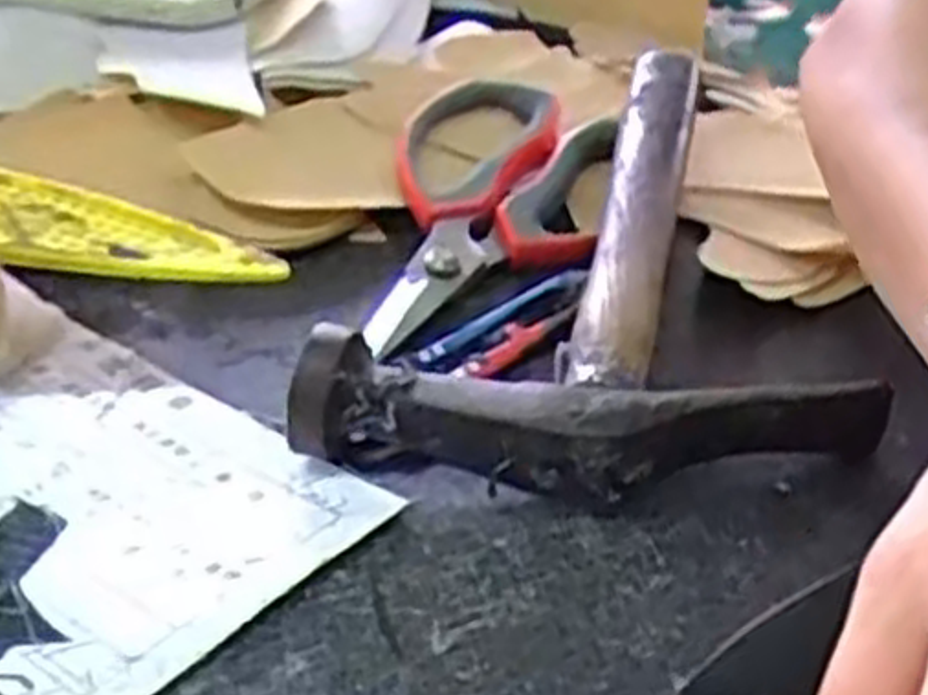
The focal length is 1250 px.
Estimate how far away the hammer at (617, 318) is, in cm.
39.6
